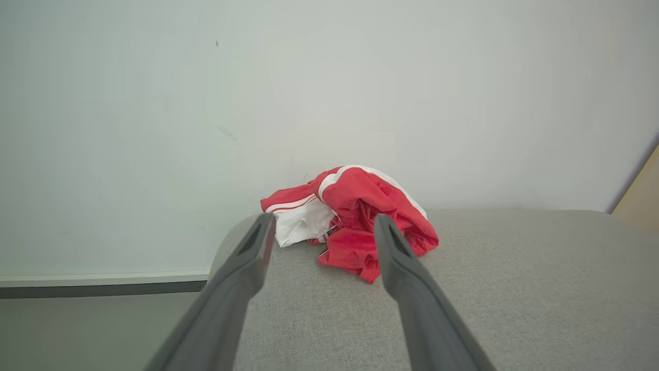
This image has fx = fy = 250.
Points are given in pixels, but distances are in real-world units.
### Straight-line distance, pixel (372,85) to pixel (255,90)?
Approx. 236 mm

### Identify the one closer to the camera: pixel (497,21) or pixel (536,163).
Pixel (497,21)

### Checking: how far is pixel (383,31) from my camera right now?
Approx. 469 mm

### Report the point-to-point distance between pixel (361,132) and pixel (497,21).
Approx. 363 mm

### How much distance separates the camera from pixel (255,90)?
Approx. 476 mm

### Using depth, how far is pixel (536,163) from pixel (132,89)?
Approx. 1013 mm

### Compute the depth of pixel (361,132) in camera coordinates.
Approx. 560 mm

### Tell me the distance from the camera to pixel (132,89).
Approx. 433 mm

